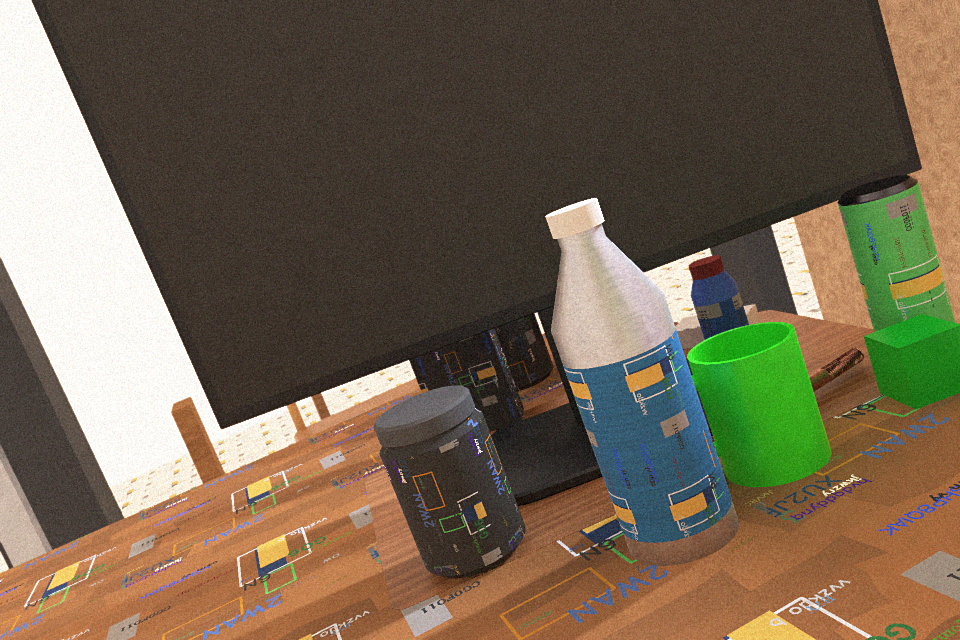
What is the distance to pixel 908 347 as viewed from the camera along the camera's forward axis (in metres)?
0.542

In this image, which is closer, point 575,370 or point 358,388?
point 575,370

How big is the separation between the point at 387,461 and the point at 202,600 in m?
0.245

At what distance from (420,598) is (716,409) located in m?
0.224

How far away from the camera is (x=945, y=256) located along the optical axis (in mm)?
1035

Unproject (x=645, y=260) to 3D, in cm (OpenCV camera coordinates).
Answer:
(13.3, -4.8, 68.0)

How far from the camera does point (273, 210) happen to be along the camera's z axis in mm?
654

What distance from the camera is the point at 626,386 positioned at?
0.453 metres

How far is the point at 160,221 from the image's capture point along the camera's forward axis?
650 mm

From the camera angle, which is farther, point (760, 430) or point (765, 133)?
point (765, 133)

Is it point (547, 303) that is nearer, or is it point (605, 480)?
point (605, 480)

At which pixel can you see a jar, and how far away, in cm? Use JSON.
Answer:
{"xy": [450, 482], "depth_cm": 53.0}

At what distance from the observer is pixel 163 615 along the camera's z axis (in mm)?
670

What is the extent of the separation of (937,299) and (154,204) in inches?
22.69

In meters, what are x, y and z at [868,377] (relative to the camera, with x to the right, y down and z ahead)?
(0.288, 0.043, 0.625)

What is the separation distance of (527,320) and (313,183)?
0.332m

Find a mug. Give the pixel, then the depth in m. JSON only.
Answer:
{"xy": [760, 404], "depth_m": 0.508}

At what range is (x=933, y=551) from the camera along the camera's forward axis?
1.329ft

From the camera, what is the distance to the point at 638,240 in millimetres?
676
